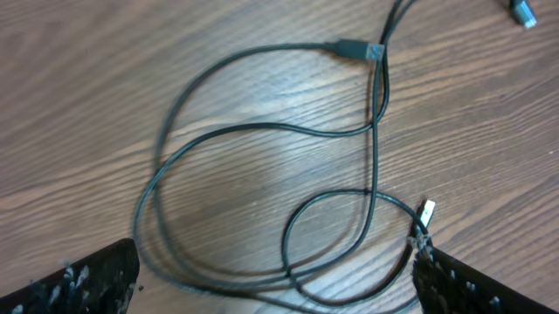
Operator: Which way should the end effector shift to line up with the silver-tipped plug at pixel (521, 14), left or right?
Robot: Right
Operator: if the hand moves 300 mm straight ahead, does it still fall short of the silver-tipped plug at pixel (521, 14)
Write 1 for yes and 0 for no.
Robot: 0
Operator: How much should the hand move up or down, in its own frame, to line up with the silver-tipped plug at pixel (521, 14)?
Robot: Up 77 mm
